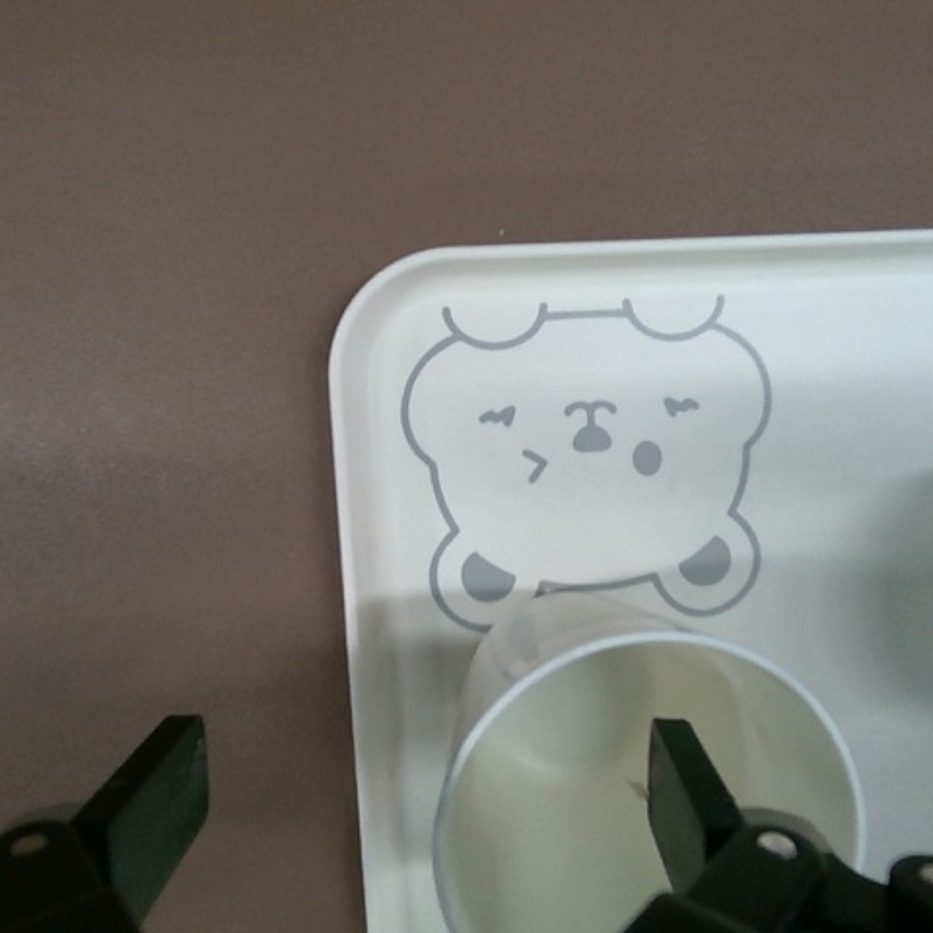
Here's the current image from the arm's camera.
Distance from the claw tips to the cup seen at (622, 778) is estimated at 7.3 cm.
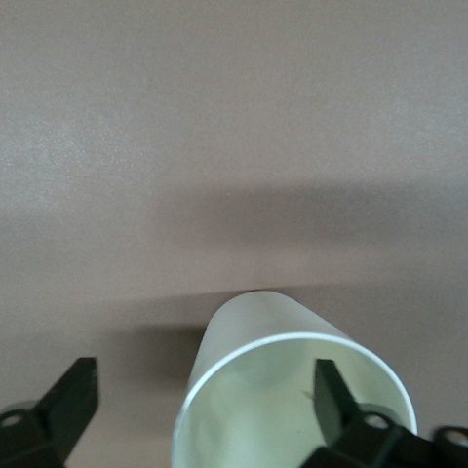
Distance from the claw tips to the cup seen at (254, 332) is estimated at 5.5 cm.
